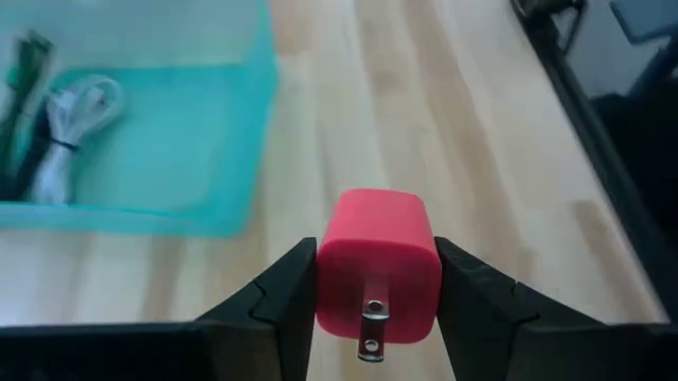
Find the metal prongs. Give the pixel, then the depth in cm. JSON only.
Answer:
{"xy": [371, 328], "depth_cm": 8.5}

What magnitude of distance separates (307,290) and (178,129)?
0.843 feet

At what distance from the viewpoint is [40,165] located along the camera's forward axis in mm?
284

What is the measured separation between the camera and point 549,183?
23.7 centimetres

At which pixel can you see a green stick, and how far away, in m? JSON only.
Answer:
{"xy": [23, 66], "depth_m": 0.300}

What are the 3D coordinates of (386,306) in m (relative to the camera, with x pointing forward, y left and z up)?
(0.086, -0.011, -0.028)

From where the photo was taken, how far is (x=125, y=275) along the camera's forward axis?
24.1cm

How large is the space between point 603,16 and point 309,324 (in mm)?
357

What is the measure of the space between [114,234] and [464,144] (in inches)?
10.68

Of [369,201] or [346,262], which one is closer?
[346,262]

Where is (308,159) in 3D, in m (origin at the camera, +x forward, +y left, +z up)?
(0.265, 0.026, 0.027)

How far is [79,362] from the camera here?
0.117 feet

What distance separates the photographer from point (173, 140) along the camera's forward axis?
28.7 cm

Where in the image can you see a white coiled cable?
(72, 114)

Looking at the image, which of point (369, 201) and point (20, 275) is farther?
point (20, 275)

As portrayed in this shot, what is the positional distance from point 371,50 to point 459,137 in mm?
116

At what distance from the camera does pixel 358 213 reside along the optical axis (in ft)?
0.345

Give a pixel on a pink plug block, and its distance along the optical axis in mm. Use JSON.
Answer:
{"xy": [378, 265], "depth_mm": 91}

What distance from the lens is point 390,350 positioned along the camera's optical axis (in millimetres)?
204

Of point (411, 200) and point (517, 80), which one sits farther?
point (517, 80)

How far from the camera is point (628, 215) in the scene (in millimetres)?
222
